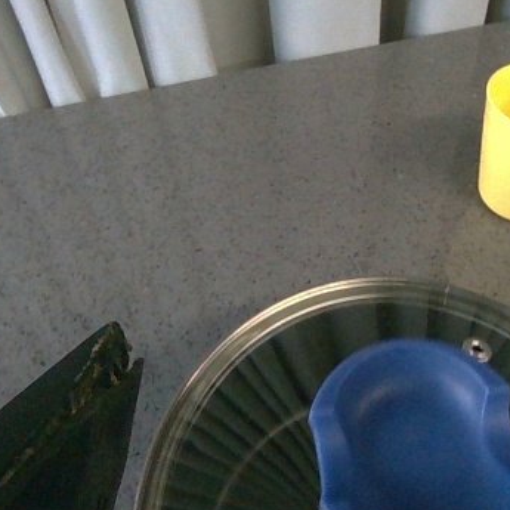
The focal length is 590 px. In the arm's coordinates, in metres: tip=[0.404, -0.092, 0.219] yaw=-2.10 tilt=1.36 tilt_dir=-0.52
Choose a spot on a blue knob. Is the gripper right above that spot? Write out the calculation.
Blue knob: pixel (423, 450)
Spot straight below the gripper: (344, 485)
Offset right in the image ≈ 0.022 m
Offset up in the image ≈ 0.012 m
Image right, in the arm's axes = (cos(yaw), sin(yaw)) = (cos(-2.10), sin(-2.10)) = (-0.505, -0.863)
Image up, in the arm's axes = (-sin(yaw), cos(yaw)) = (0.863, -0.505)
Move = offset right * image right + offset up * image up = 0.022 * (-0.505, -0.863) + 0.012 * (0.863, -0.505) = (-0.001, -0.025) m
New position = tip + move = (0.404, -0.092) + (-0.001, -0.025) = (0.403, -0.117) m
Distance to move = sqrt((-0.001)^2 + (-0.025)^2) = 0.025 m
Lined up (within 0.02 m)? 0.025 >= 0.02, so no
